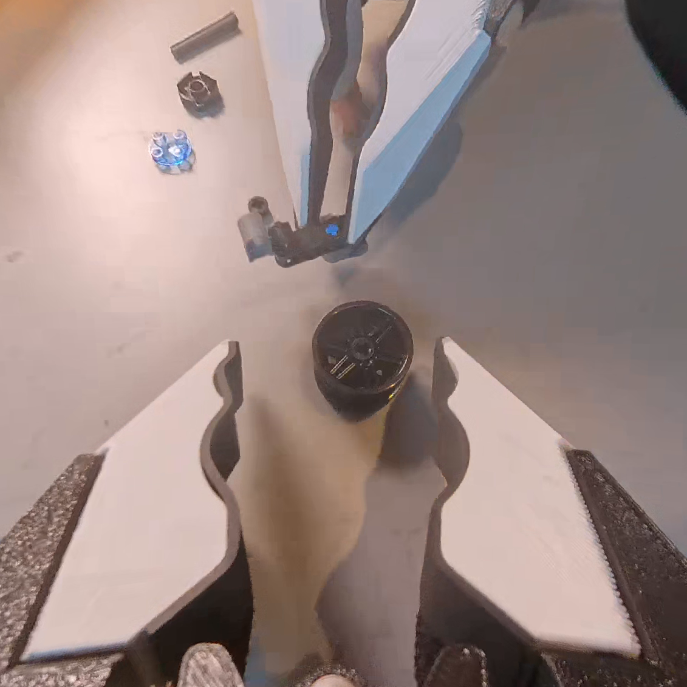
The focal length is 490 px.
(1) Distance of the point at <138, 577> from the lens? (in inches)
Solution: 2.6
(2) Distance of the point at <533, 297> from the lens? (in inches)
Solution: 7.0
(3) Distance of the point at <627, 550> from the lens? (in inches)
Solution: 2.8
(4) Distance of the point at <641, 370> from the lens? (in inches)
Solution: 6.6
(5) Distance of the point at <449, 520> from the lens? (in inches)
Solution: 3.0
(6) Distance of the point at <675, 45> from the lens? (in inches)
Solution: 8.4
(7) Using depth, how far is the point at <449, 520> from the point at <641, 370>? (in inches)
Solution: 4.9
